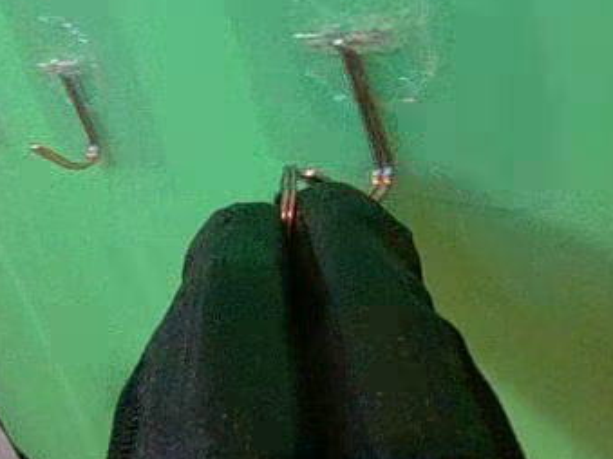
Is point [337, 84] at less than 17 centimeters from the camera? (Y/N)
Y

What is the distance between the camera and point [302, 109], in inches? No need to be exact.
5 inches

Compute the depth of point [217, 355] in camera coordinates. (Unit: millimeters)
66 millimeters

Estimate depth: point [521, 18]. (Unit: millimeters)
88 millimeters

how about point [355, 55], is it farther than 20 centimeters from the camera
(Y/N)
N

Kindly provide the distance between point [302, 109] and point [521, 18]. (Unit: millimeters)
41 millimeters

